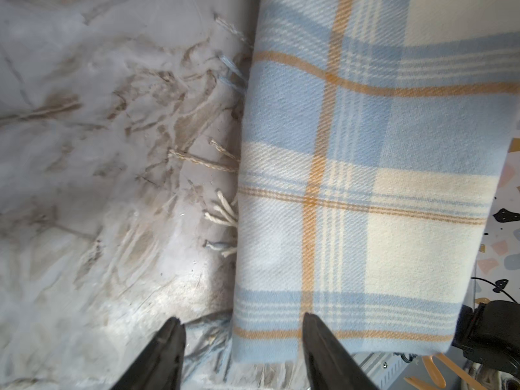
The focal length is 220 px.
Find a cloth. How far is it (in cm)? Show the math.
Position in the image: (386, 92)
Edges: (239, 175), (496, 185)
Size in pixels = √((496 - 239)² + (185 - 175)²) = 257 px
True size ≈ 19.7 cm
Distance from the camera = focal length × true size / size in pixels = 220 × 19.7 / 257 = 16.9 cm
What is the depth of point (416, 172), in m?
0.171
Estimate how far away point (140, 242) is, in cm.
15.8
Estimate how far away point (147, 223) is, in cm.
16.0
